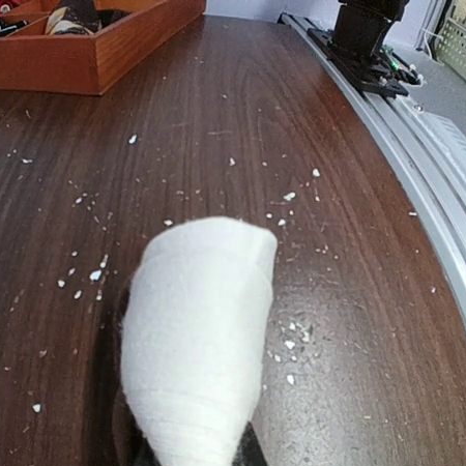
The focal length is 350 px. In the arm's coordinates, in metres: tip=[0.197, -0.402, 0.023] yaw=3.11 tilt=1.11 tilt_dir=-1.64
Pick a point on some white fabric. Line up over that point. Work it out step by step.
White fabric: pixel (195, 320)
Where the gripper would land: (199, 436)
Error right in the picture ≈ -0.004 m
Error up in the picture ≈ 0.024 m
Picture right, in the arm's axes = (cos(yaw), sin(yaw)) = (cos(3.11), sin(3.11)) = (-1.000, 0.032)
Picture up, in the arm's axes = (-sin(yaw), cos(yaw)) = (-0.032, -1.000)
Move = error right × picture right + error up × picture up = -0.004 × (-1.000, 0.032) + 0.024 × (-0.032, -1.000) = (0.003, -0.024) m
Target = tip + move = (0.197, -0.402) + (0.003, -0.024) = (0.200, -0.426) m
Distance to move = √(0.003² + (-0.024)²) = 0.024 m
Already lined up (within 0.02 m)? 0.024 ≥ 0.02, so no
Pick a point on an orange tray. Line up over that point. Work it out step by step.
Orange tray: pixel (34, 61)
Where the gripper would land: (199, 436)
Error right in the picture ≈ -0.134 m
Error up in the picture ≈ 0.245 m
Picture right, in the arm's axes = (cos(yaw), sin(yaw)) = (cos(3.11), sin(3.11)) = (-1.000, 0.032)
Picture up, in the arm's axes = (-sin(yaw), cos(yaw)) = (-0.032, -1.000)
Move = error right × picture right + error up × picture up = -0.134 × (-1.000, 0.032) + 0.245 × (-0.032, -1.000) = (0.126, -0.249) m
Target = tip + move = (0.197, -0.402) + (0.126, -0.249) = (0.323, -0.651) m
Distance to move = √(0.126² + (-0.249)²) = 0.279 m
Already lined up (within 0.02 m)? 0.279 ≥ 0.02, so no
